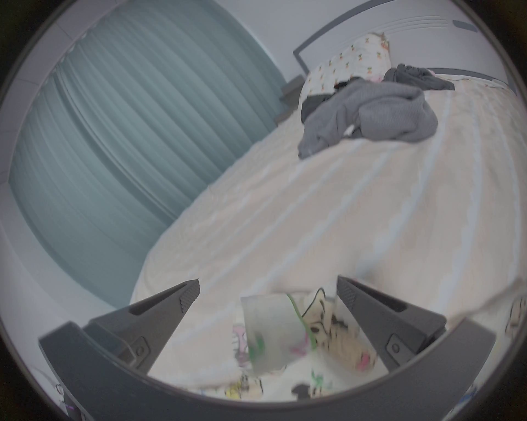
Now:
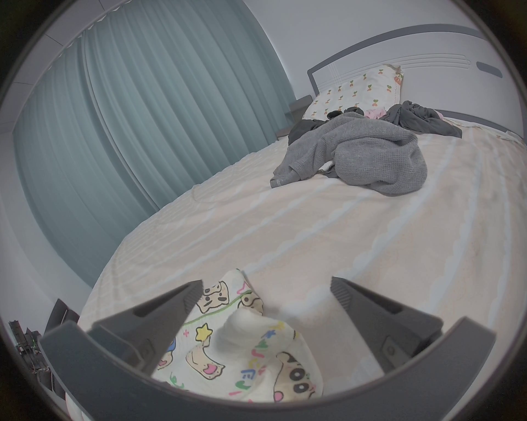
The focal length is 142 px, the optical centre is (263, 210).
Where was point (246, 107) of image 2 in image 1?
[240, 99]
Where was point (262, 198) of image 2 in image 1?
[298, 170]
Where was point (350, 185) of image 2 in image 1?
[378, 140]
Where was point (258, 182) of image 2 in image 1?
[284, 160]
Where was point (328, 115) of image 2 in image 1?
[335, 87]
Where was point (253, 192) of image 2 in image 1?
[285, 169]
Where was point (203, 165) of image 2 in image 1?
[211, 164]
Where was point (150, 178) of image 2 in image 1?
[161, 188]
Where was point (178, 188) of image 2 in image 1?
[190, 192]
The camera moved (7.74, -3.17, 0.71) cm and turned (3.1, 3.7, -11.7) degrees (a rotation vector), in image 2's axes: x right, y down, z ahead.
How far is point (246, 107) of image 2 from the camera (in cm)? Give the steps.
In image 1: (240, 99)
Lens distortion: too large to triangulate
Estimated depth ≈ 109.9 cm
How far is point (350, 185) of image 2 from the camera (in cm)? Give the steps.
In image 1: (378, 140)
Lens distortion: too large to triangulate
Estimated depth ≈ 22.5 cm
